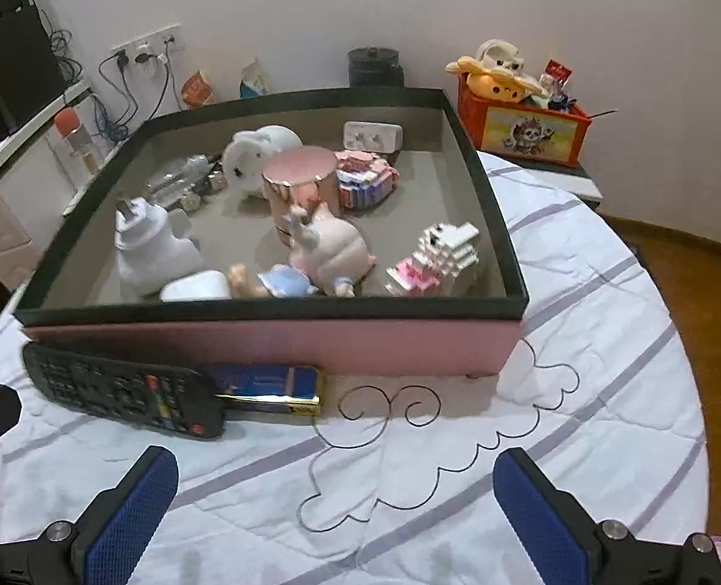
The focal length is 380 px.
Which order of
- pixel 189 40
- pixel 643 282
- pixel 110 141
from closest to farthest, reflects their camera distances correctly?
1. pixel 643 282
2. pixel 189 40
3. pixel 110 141

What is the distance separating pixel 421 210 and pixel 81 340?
233mm

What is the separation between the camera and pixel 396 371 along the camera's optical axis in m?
0.18

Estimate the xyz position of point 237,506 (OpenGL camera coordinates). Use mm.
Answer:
(-55, -96, -144)

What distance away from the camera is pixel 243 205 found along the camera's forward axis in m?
0.27

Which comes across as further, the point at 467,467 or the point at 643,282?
the point at 643,282

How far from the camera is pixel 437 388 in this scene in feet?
0.59

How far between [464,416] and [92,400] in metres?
0.20

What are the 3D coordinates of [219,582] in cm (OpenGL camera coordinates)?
(-6.0, -12.4, -12.0)

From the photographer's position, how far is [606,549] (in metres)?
0.05

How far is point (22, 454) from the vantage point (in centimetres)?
15.0

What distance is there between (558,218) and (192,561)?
12.47 inches

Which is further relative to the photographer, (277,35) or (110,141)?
(110,141)

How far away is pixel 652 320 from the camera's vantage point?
0.650 feet

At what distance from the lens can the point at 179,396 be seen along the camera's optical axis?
0.506ft

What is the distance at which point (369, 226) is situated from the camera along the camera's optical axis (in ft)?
0.82

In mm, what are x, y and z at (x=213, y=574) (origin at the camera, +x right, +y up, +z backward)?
(-63, -122, -122)

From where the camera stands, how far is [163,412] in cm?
15.9

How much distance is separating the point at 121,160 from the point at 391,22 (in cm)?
88.3

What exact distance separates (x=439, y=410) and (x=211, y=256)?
0.571 feet

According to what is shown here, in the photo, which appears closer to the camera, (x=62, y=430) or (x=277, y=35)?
(x=62, y=430)

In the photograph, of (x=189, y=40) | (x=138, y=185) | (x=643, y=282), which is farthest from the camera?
(x=189, y=40)

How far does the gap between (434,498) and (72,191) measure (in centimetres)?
121.2
